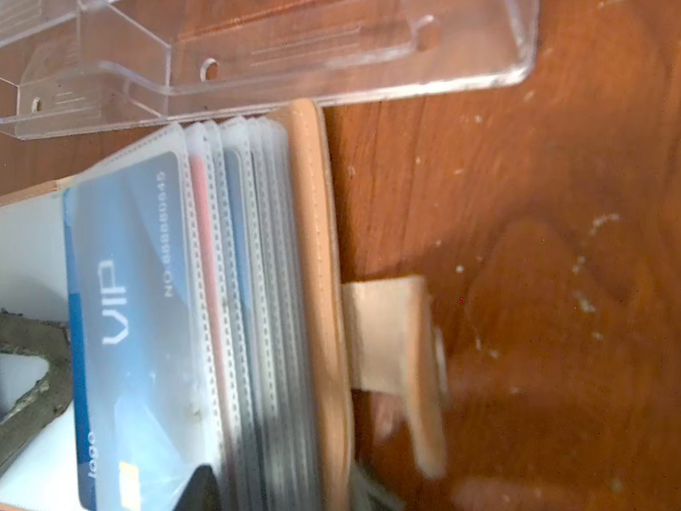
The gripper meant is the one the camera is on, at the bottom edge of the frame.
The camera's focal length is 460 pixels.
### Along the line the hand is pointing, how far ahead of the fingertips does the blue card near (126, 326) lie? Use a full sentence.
In the gripper's forward direction, the gap from the tips to the blue card near (126, 326) measures 0.7 in.

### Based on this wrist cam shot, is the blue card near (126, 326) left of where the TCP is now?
Yep.

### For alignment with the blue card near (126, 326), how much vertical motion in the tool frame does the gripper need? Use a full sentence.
In the gripper frame, the vertical correction needed to align with the blue card near (126, 326) is 1.0 in up.

